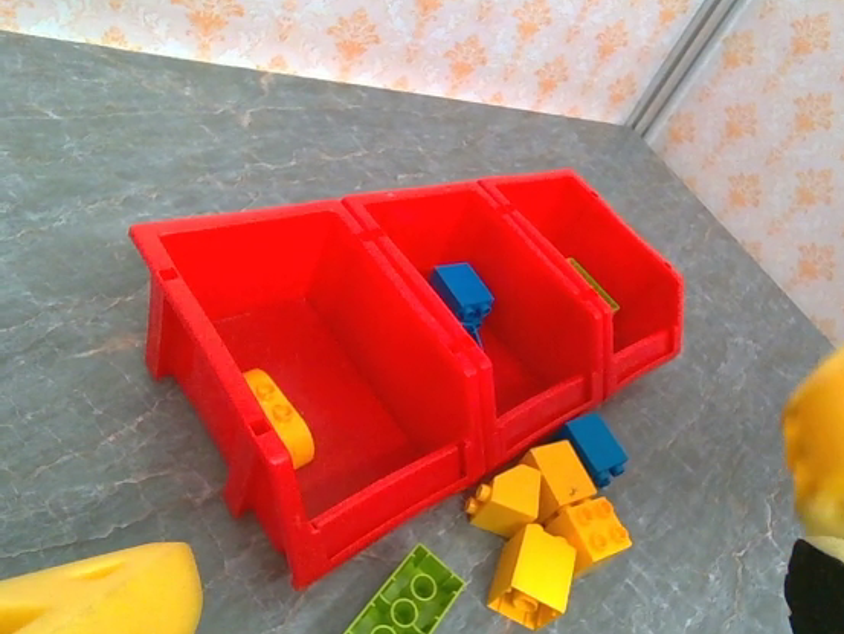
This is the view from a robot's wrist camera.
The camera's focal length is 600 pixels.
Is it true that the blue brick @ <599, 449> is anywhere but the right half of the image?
No.
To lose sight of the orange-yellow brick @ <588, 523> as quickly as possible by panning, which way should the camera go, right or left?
Left.
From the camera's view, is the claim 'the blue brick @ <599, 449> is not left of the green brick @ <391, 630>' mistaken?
No.
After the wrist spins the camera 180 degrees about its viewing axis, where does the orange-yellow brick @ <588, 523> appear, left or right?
Left.
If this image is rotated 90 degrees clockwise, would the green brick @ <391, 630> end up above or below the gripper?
Above.
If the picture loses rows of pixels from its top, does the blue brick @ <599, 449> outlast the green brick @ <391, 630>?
No.
